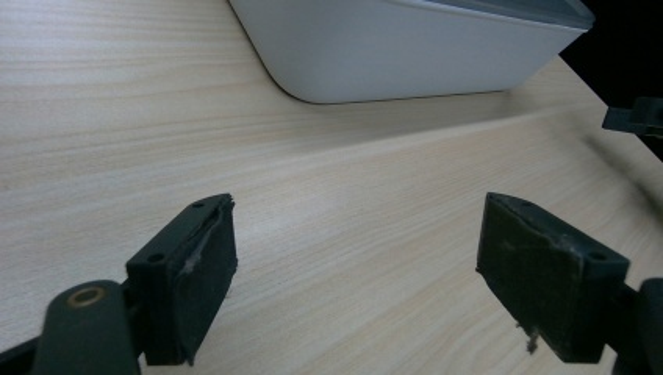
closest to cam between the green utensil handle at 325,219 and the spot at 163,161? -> This image doesn't seem to have a green utensil handle in it.
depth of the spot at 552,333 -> About 0.070 metres.
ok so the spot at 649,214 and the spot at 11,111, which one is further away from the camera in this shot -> Looks like the spot at 649,214.
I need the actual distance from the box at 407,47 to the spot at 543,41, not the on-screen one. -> Approximately 0.153 metres.
